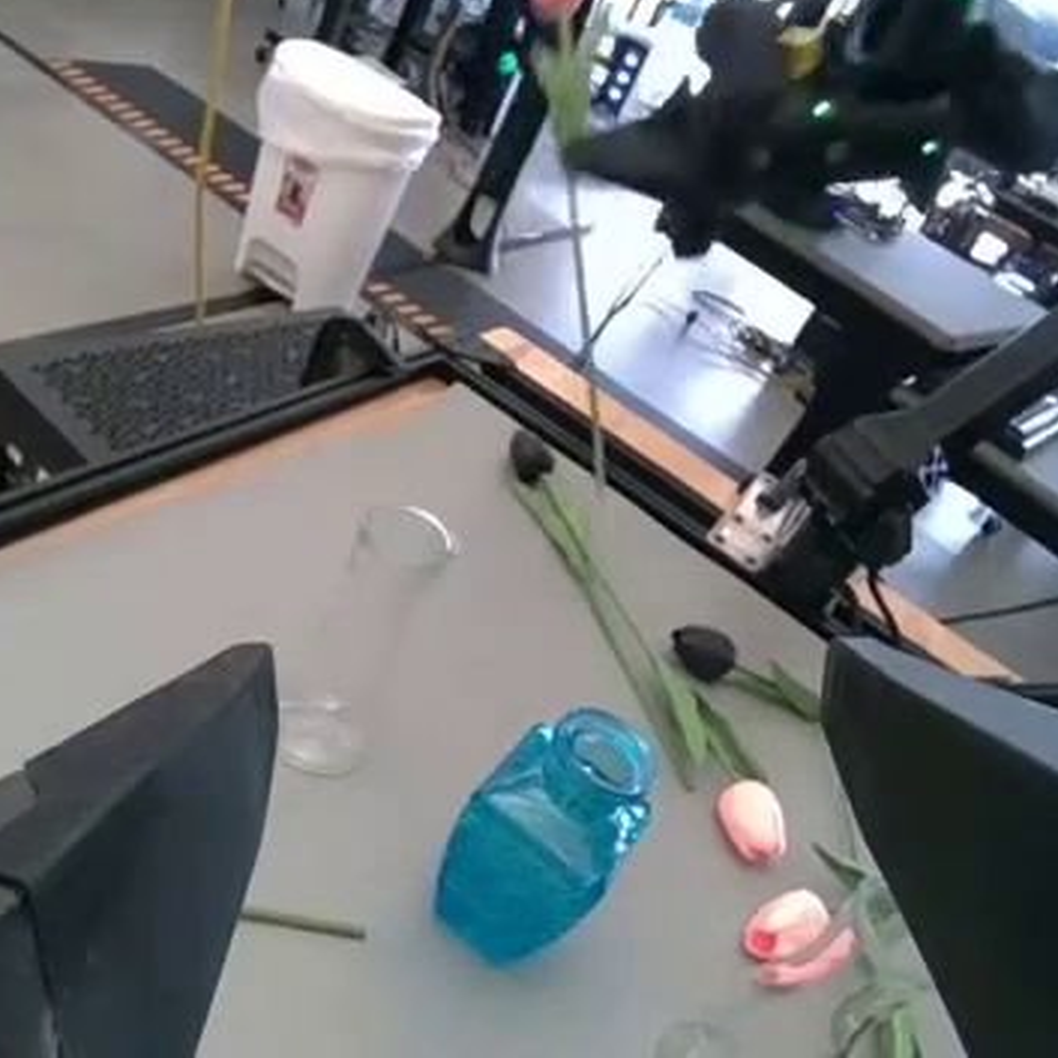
1. Does the blue vase surpass 10 cm in width?
no
2. Estimate the distance that separates the pink tulip at (750, 813) and the blue vase at (555, 816).
~22.2 cm
3. Work out whether the blue vase or the pink tulip at (750, 813) is the more distant one.
the pink tulip
